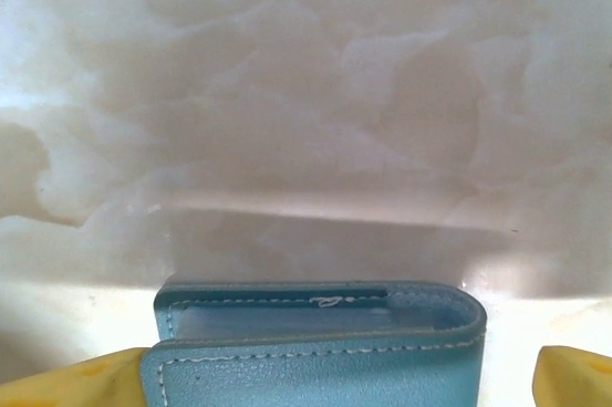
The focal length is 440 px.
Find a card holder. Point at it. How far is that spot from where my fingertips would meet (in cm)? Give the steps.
Where the fingertips would meet: pixel (349, 368), depth: about 9.3 cm
Card holder: pixel (344, 373), depth: about 8.7 cm
Forward = object depth - fingertip depth = 8.7 - 9.3 = -0.6 cm
Right of the fingertips: about -0.1 cm
Down from the fingertips: about -0.1 cm
Total distance = sqrt(forward^2 + right^2 + down^2) = sqrt((-0.6)^2 + (-0.1)^2 + (-0.1)^2) = 0.6 cm
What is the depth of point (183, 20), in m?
0.087
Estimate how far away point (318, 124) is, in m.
0.094
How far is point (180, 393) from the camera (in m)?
0.086
